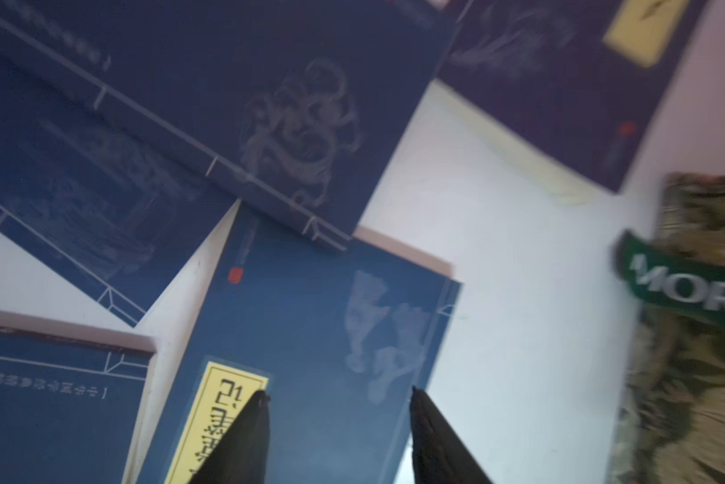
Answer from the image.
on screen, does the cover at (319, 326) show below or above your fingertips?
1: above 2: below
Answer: 1
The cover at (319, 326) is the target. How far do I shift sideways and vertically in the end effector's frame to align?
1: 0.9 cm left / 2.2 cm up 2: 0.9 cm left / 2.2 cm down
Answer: 2
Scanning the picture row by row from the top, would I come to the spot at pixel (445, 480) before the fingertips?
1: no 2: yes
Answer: 1
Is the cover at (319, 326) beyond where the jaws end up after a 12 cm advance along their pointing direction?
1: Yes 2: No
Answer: 2
